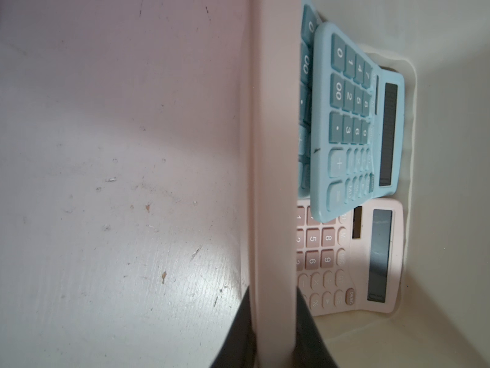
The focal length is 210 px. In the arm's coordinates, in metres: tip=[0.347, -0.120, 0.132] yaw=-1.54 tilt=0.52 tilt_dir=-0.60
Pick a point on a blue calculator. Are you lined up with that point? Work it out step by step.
Blue calculator: at (356, 117)
Where the gripper would land: (234, 226)
Error right in the image: about 0.075 m
Error up in the image: about 0.090 m
Image right, in the arm's axes = (cos(yaw), sin(yaw)) = (cos(-1.54), sin(-1.54)) = (0.031, -1.000)
Image up, in the arm's axes = (-sin(yaw), cos(yaw)) = (1.000, 0.031)
Move = error right * image right + error up * image up = 0.075 * (0.031, -1.000) + 0.090 * (1.000, 0.031) = (0.092, -0.072) m
New position = tip + move = (0.347, -0.120) + (0.092, -0.072) = (0.439, -0.192) m
Length of the move = sqrt(0.092^2 + (-0.072)^2) = 0.117 m
Lined up (within 0.02 m)? 0.117 >= 0.02, so no
